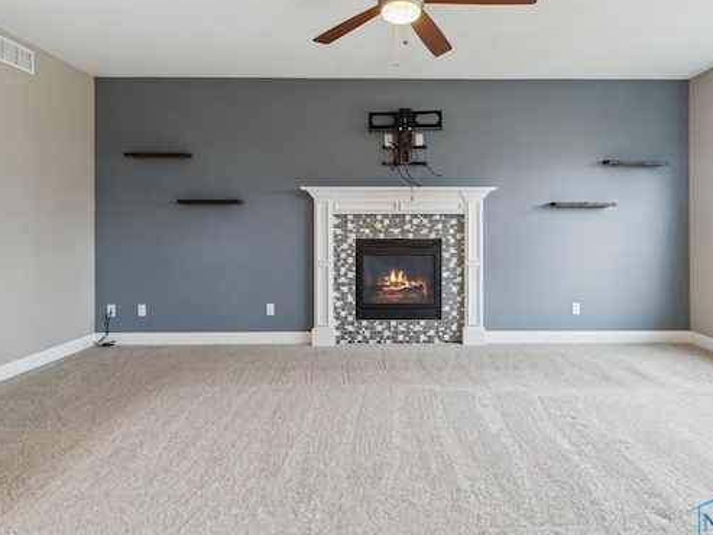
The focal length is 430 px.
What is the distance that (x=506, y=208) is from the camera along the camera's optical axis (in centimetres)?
422

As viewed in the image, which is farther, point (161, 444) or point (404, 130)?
point (404, 130)

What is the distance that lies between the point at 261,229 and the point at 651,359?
150 inches

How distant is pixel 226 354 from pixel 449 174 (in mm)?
2754

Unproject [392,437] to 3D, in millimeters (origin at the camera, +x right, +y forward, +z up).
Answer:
(203, 2347, -922)

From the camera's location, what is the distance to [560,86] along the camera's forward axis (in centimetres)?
409

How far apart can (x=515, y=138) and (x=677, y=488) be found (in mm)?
3297

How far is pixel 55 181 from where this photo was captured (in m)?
3.97

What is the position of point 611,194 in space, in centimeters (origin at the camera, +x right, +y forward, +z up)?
(259, 413, 74)

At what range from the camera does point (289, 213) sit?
4358 mm

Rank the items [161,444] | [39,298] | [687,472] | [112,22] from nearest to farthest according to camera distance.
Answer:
1. [687,472]
2. [161,444]
3. [112,22]
4. [39,298]

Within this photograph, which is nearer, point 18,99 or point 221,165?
point 18,99

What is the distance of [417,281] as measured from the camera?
14.2 ft

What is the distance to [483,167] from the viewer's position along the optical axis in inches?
166

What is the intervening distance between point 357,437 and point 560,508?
1.05 meters

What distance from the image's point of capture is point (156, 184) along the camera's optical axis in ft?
14.5

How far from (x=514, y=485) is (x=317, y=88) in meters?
3.80

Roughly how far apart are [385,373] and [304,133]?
2.48 m

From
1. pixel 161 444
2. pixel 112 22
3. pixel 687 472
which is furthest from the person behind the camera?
pixel 112 22

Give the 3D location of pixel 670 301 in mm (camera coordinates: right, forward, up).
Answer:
(3196, 4133, -346)

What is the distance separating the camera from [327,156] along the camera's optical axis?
170 inches

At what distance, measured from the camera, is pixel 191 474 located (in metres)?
2.05
